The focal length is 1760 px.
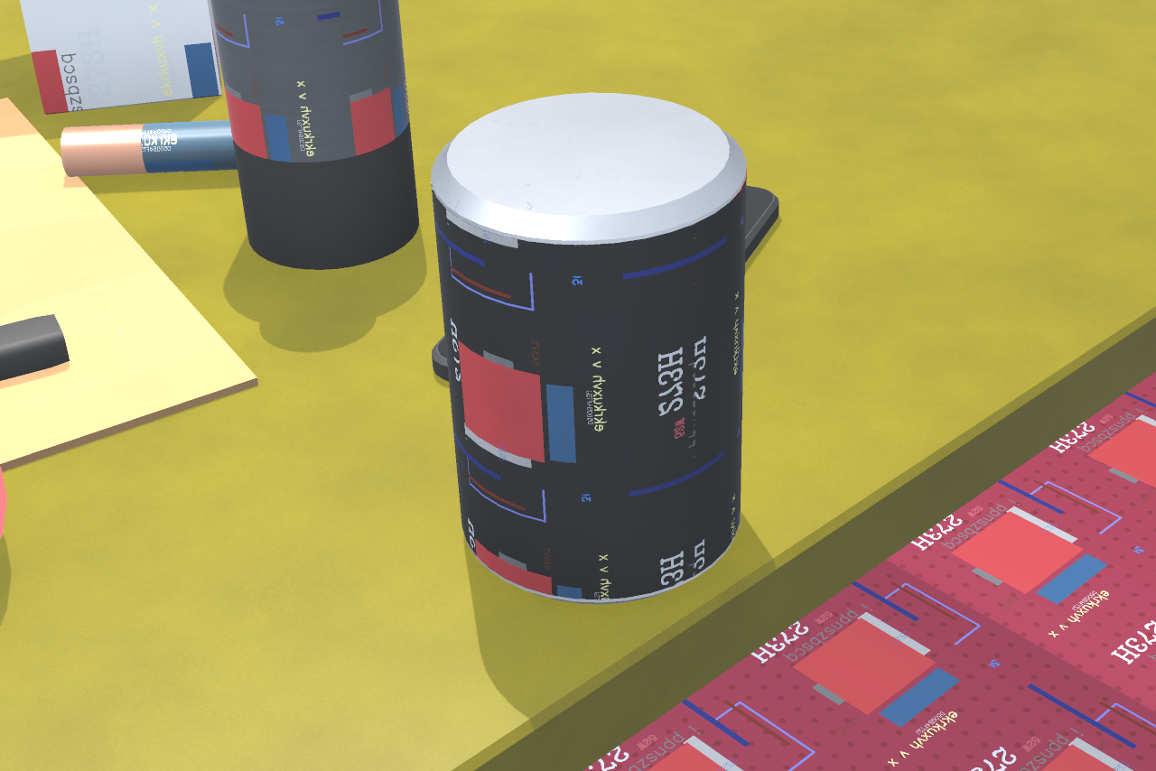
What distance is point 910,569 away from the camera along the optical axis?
147.6 centimetres

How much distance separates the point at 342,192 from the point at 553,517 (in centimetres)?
19.5

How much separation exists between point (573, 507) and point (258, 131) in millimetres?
213

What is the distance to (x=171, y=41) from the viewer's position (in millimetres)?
703

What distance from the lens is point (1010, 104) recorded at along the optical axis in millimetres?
685

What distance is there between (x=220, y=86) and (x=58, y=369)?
0.699 ft

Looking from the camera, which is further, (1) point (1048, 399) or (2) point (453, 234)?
(1) point (1048, 399)

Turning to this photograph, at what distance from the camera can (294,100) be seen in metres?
0.560

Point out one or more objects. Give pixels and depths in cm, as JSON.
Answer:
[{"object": "battery", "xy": [147, 148], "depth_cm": 64.2}]

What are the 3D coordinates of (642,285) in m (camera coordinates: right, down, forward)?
(0.014, -0.022, 0.390)

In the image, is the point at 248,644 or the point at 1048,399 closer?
the point at 248,644

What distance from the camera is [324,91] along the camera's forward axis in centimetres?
55.9

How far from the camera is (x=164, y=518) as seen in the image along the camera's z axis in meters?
0.479

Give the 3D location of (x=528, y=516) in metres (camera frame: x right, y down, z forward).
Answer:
(-0.012, 0.032, 0.428)

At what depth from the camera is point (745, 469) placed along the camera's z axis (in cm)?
48.9

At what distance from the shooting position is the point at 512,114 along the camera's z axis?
1.406 ft

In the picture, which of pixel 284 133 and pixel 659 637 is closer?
pixel 659 637

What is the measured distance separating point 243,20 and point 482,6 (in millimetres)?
258
